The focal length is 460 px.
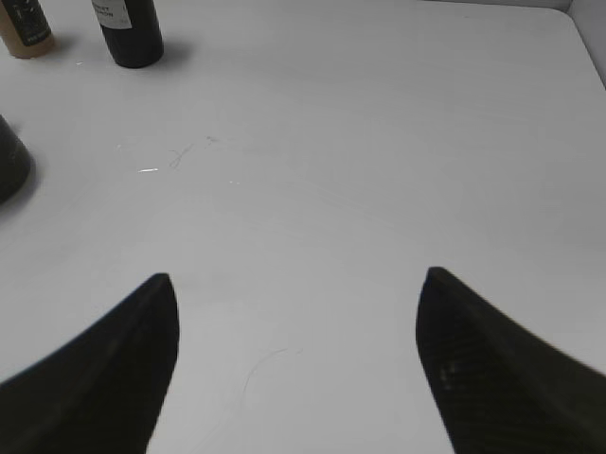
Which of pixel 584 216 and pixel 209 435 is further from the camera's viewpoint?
pixel 584 216

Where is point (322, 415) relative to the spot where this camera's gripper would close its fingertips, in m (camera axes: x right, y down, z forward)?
(0.012, 0.105, 0.174)

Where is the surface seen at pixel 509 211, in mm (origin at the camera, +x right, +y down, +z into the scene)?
(174, 1, 398)

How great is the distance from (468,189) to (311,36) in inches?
10.97

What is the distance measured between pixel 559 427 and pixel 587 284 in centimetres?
34.5

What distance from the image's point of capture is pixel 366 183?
41.7 centimetres

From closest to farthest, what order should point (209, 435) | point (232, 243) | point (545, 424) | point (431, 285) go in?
point (545, 424) < point (431, 285) < point (209, 435) < point (232, 243)

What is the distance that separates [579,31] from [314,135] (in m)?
0.375

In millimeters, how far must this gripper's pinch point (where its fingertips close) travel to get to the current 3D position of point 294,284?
233

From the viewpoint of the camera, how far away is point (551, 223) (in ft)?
1.281

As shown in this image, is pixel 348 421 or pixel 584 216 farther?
pixel 584 216

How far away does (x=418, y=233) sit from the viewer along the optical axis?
1.257ft

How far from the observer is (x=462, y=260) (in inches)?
14.46

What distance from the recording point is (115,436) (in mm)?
83

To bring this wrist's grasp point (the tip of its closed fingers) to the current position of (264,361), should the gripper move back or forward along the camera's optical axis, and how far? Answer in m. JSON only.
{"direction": "forward", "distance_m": 0.195}

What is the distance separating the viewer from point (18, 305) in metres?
0.339

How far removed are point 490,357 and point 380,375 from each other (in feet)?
0.799

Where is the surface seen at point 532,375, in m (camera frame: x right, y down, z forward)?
(0.036, 0.026, 0.074)

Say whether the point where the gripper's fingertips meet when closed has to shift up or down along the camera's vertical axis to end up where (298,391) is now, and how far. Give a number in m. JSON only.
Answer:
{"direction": "down", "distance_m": 0.093}

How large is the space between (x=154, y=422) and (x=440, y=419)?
24.0 centimetres

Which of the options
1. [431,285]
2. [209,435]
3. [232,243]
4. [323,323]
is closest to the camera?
[431,285]

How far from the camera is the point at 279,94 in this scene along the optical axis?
49.4 cm

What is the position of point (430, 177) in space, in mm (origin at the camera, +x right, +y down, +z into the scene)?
(114, -30, 422)

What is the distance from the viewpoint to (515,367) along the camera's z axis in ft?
0.250

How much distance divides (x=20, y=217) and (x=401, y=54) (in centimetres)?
42.2

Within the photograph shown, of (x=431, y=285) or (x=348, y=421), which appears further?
(x=348, y=421)

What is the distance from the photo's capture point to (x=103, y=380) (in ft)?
0.254
